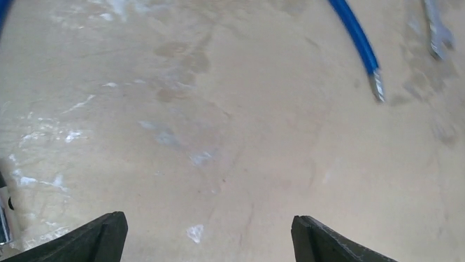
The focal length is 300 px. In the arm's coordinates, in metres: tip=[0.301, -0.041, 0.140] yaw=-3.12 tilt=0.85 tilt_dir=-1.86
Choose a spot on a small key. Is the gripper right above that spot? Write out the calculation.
Small key: pixel (440, 34)
Where the gripper would land: (167, 192)
Gap right in the picture ≈ 0.324 m
Gap up in the picture ≈ 0.180 m
Picture right, in the arm's axes = (cos(yaw), sin(yaw)) = (cos(-3.12), sin(-3.12)) = (-1.000, -0.022)
Picture up, in the arm's axes = (-sin(yaw), cos(yaw)) = (0.022, -1.000)
Move = gap right · picture right + gap up · picture up = 0.324 · (-1.000, -0.022) + 0.180 · (0.022, -1.000) = (-0.320, -0.187) m
New position = tip + move = (0.301, -0.041) + (-0.320, -0.187) = (-0.019, -0.228) m
Distance to move = √((-0.320)² + (-0.187)²) = 0.371 m
Lined up (within 0.02 m)? 0.371 ≥ 0.02, so no
